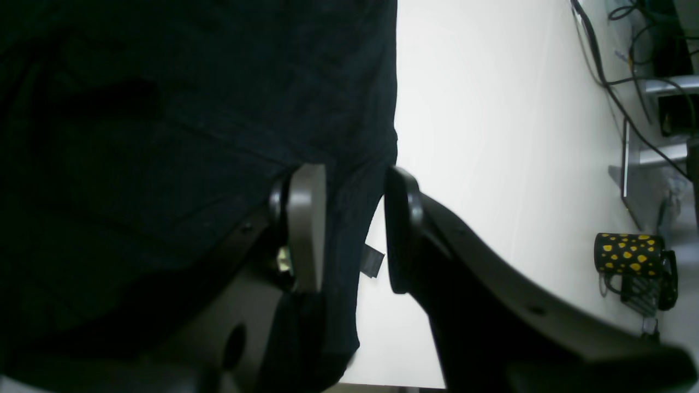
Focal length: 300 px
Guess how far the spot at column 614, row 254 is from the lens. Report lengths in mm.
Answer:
Its depth is about 597 millimetres.
